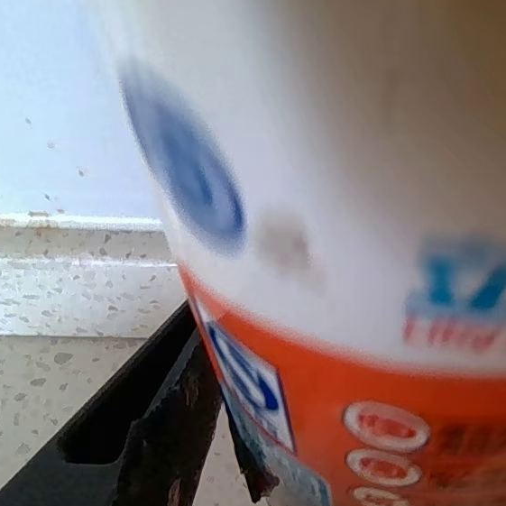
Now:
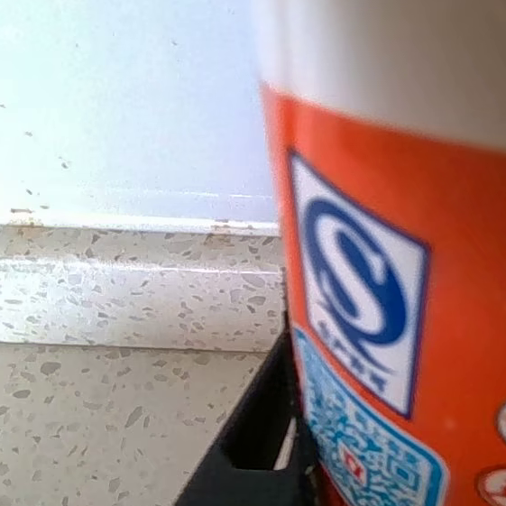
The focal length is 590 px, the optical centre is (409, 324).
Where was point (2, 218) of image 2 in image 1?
[21, 221]
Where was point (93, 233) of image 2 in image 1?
[105, 233]
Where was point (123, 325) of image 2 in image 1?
[130, 317]
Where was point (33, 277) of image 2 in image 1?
[51, 274]
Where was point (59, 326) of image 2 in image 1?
[71, 320]
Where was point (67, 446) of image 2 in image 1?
hidden
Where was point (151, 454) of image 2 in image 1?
hidden
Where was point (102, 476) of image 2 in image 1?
hidden
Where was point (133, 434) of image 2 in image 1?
hidden
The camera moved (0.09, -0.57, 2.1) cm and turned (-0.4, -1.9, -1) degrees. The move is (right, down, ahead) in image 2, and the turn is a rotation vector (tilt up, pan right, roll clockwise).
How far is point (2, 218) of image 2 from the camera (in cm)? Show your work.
In image 1: (21, 221)
Lens distortion: too large to triangulate
Depth: about 16.5 cm
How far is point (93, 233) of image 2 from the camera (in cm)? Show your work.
In image 1: (105, 233)
Lens distortion: small
With the camera's turn undone = (105, 233) rotated by (0.4, 1.9, 1) degrees = (131, 225)
Shift in x = 131 - 93 = 38 px
Pixels from centre = 131 - 409 = -278 px
Depth = (focal length * move right - pixels from centre * move ahead) / shift = (590 * 0.09 - (-278) * 2.1) / 38 = (53.1 - (-583.8)) / 38 = 636.9 / 38 = 16.8 cm
